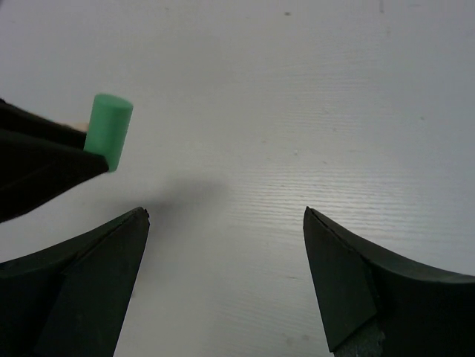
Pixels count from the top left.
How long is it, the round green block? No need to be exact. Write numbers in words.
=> two inches
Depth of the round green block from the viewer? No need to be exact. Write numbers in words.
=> nine inches
